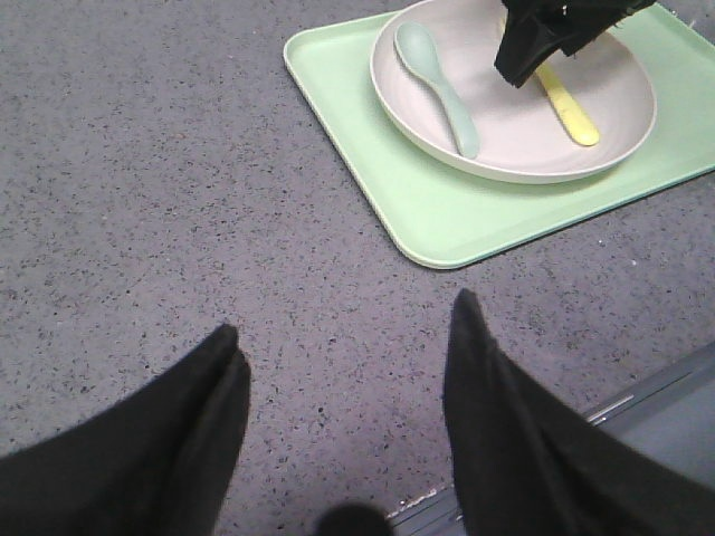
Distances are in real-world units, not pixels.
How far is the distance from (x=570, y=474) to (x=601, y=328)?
0.294 metres

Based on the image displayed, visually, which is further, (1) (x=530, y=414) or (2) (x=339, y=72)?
(2) (x=339, y=72)

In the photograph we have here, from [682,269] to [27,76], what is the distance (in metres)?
0.510

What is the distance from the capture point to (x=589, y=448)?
73 millimetres

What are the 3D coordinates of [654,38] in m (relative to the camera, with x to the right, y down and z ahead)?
(0.281, -0.195, 0.526)

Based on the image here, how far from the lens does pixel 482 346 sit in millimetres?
102

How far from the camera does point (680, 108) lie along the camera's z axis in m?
0.466

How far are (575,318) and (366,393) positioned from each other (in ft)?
0.458

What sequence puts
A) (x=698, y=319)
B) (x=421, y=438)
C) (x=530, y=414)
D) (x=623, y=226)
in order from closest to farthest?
(x=530, y=414)
(x=421, y=438)
(x=698, y=319)
(x=623, y=226)

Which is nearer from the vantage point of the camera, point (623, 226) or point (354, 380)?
point (354, 380)

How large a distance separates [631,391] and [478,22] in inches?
13.62

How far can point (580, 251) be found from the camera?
1.220 feet

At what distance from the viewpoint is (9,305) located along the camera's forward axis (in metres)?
0.323

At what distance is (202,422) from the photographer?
0.287ft

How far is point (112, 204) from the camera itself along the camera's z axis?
37.2cm

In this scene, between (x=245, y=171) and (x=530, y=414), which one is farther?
(x=245, y=171)

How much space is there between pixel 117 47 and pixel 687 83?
19.58 inches

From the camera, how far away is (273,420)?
0.961 ft

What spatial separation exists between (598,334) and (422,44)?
0.275m

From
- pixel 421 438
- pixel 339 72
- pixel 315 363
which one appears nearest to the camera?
pixel 421 438

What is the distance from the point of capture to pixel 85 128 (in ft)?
1.354

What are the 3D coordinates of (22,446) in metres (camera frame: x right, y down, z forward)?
(-0.169, 0.102, 0.277)

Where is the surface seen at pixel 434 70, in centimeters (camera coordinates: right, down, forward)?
(6.2, -14.2, 45.2)
